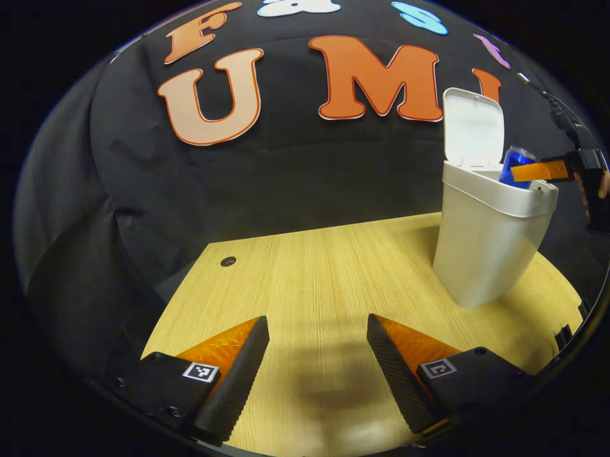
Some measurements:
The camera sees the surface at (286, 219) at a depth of 0.567 m.
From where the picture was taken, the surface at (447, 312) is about 0.292 m away.
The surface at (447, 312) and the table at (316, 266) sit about 0.322 m from each other.
